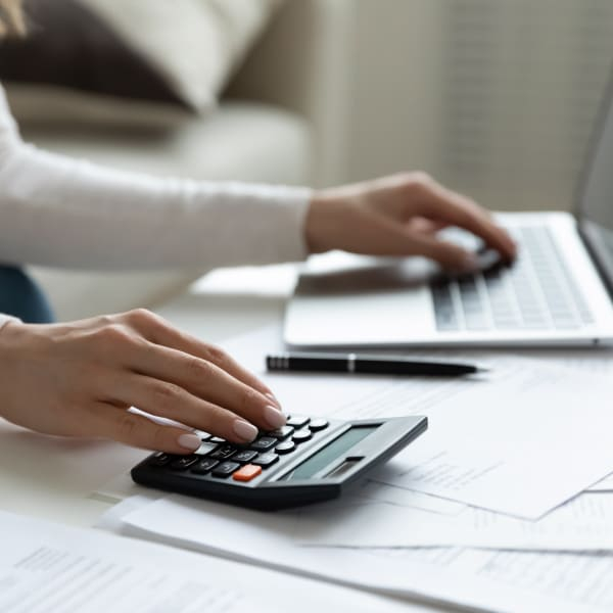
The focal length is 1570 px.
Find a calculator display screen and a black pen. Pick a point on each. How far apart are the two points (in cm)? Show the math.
Calculator display screen: pixel (329, 453), depth: about 82.6 cm
Black pen: pixel (366, 365), depth: about 100.2 cm
Gap across the image: about 4.8 cm
Depth gap = 100.2 - 82.6 = 17.6 cm
Total distance = sqrt(gap across the image^2 + depth gap^2) = sqrt(4.8^2 + 17.6^2) = 18.2 cm
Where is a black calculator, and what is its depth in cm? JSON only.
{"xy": [283, 462], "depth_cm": 81.9}
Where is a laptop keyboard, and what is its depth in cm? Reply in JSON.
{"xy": [515, 291], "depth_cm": 115.9}
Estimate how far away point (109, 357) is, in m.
0.877
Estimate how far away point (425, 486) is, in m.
0.818
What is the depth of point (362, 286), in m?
1.209
